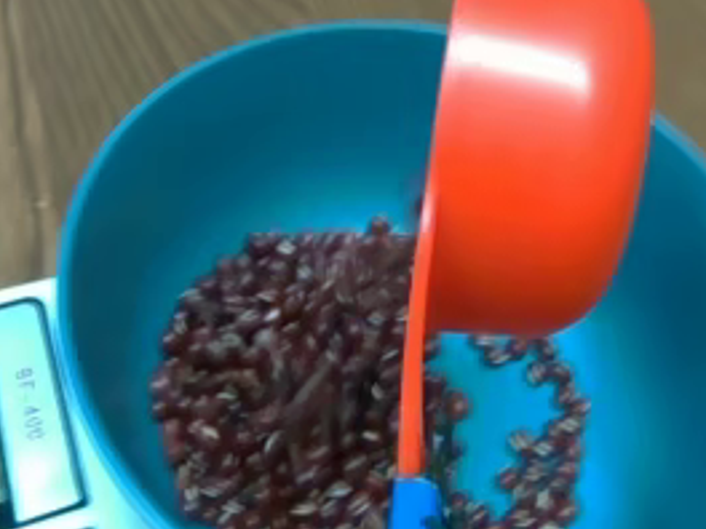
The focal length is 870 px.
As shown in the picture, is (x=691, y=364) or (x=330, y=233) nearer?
(x=691, y=364)

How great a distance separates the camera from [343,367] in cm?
23.6

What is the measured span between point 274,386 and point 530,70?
4.84 inches

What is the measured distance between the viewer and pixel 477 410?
0.244 meters

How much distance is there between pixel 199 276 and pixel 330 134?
0.056 metres

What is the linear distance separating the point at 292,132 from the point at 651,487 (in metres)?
0.137

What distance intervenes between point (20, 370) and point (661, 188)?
0.610ft

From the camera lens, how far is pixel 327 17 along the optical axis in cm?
40.5

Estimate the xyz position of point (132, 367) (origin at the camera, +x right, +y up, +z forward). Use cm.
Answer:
(-5.0, -2.4, 20.5)

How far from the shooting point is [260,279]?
24.7cm

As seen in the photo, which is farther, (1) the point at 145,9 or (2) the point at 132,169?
(1) the point at 145,9

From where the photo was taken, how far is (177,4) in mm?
391

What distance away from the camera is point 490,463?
234 mm

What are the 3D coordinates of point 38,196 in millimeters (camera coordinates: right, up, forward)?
(-109, 24, 316)

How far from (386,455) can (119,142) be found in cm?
9.9

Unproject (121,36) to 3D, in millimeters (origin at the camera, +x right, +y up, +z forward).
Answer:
(-95, 95, 373)

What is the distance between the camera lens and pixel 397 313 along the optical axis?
0.253 metres

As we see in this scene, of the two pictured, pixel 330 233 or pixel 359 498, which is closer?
pixel 359 498

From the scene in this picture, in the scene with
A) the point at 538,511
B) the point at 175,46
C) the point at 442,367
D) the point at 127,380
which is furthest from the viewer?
the point at 175,46

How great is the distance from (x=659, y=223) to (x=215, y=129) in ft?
0.404

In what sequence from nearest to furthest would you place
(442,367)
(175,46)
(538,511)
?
(538,511) < (442,367) < (175,46)

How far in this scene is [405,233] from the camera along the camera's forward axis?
0.897 ft

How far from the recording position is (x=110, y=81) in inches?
13.99
